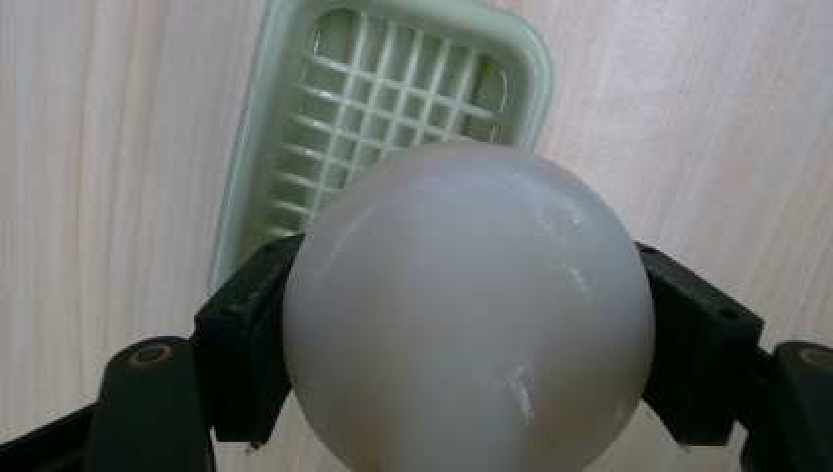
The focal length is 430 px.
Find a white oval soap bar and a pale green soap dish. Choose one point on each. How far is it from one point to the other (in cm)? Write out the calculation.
White oval soap bar: pixel (470, 309), depth ≈ 6.8 cm
Pale green soap dish: pixel (386, 75), depth ≈ 13.9 cm
Offset in the image plane ≈ 6.7 cm
Depth offset = 13.9 - 6.8 = 7.1 cm
Total distance = √(offset in the image plane² + depth offset²) = √(6.7² + 7.1²) = 9.8 cm
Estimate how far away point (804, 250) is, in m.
0.16
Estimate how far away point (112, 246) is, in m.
0.17
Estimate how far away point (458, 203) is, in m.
0.07
